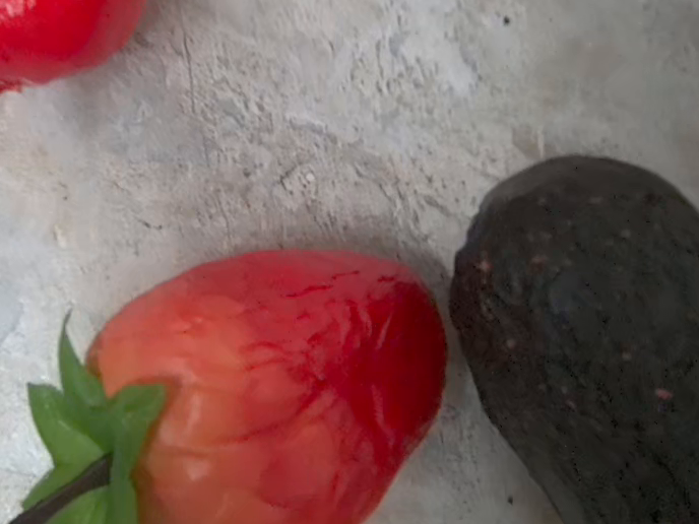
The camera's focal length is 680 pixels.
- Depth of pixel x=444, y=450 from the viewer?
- Pixel x=444, y=450 has a depth from the camera of 165mm.
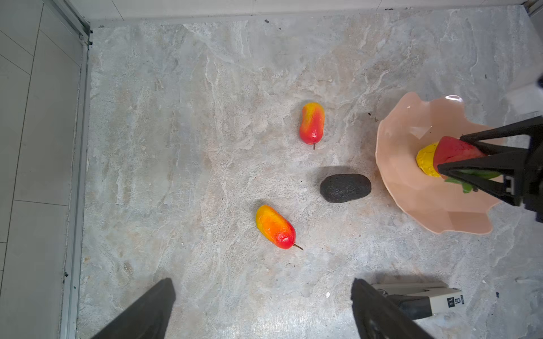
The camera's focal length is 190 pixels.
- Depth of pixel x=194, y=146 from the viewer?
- Pixel x=194, y=146 has a depth from the camera of 381mm.
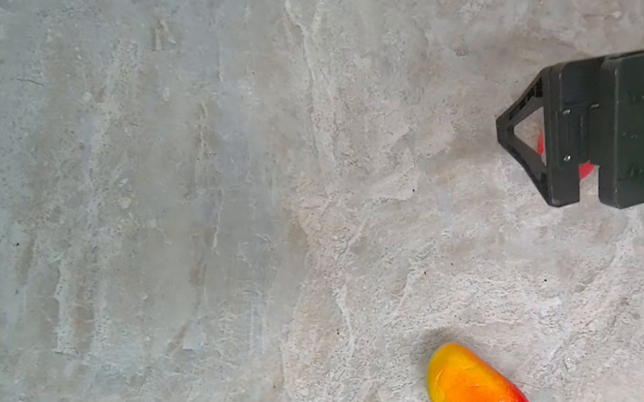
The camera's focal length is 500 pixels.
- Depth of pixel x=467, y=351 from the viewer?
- Pixel x=467, y=351 has a depth from the camera of 323mm.
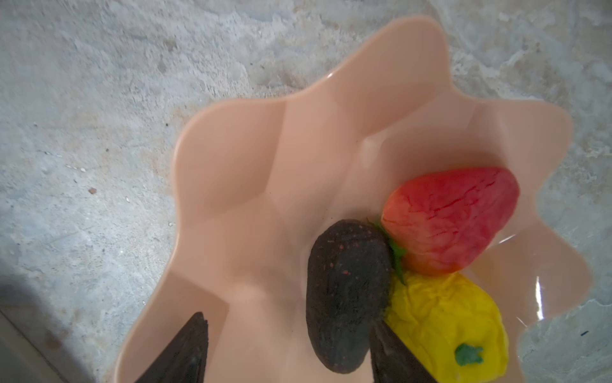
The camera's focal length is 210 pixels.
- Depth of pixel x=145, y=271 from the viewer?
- Pixel x=145, y=271 has a depth from the camera of 143mm.
